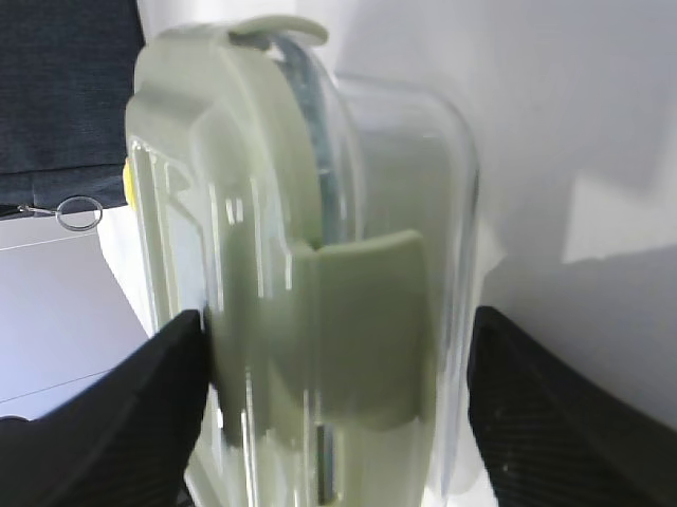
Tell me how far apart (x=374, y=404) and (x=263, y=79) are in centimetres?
6.2

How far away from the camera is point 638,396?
98 millimetres

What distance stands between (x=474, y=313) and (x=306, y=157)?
0.063 metres

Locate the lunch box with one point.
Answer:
[318, 211]

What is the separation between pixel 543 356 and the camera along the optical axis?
94 mm

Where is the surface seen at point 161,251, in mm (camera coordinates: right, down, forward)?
(-51, 5, 146)

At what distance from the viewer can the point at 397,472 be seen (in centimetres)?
10.6

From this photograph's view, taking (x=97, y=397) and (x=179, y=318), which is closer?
(x=97, y=397)

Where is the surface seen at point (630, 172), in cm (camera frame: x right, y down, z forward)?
(5.0, -1.1, 9.1)

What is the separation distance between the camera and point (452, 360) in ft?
0.460

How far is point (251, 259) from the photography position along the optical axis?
0.091m

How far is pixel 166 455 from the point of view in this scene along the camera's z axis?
0.095 metres

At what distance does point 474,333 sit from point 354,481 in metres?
0.040

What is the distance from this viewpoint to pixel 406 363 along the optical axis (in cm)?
9.8

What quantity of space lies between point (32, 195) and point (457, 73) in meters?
0.330

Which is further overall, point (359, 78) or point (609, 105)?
point (359, 78)

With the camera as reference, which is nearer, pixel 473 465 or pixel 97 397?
pixel 97 397

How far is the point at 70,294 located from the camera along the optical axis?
1.150 meters
